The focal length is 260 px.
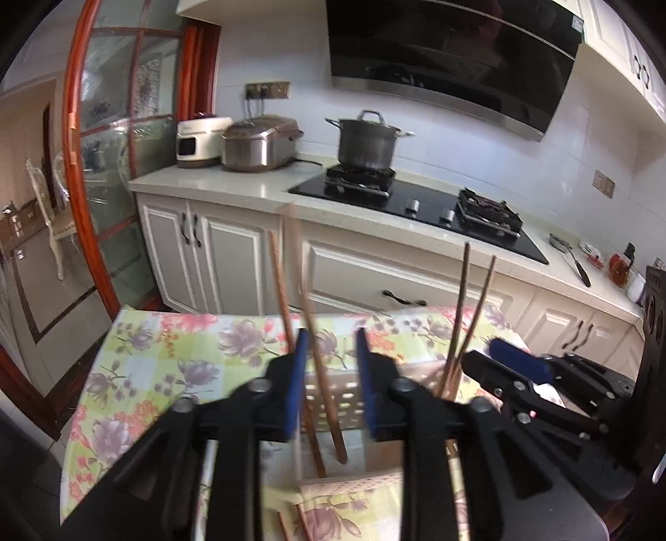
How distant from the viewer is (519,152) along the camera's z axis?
80.8cm

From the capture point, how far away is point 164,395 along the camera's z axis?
0.866 ft

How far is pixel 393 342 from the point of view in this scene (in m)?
0.407

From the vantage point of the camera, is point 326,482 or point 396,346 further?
point 396,346

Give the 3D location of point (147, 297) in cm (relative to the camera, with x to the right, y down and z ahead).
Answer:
(-110.1, 14.0, 124.6)

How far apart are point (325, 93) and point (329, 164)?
1.154 feet

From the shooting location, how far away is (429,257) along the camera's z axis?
610 millimetres

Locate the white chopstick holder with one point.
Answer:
[352,382]

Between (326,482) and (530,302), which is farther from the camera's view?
(530,302)

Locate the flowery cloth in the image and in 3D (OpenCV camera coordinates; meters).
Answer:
[167,345], at (-0.259, 0.113, 0.333)

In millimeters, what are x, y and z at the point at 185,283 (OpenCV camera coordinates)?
(-654, 43, 1017)

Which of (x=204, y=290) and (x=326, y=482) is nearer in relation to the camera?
(x=326, y=482)

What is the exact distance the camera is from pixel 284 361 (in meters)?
0.100

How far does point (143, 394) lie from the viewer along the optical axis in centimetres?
25.4

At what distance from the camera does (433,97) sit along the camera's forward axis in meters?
0.757

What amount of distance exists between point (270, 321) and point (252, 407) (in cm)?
35.4

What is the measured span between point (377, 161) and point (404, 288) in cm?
39.9

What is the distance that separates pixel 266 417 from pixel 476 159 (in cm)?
118.8

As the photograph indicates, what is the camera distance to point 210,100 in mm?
1073
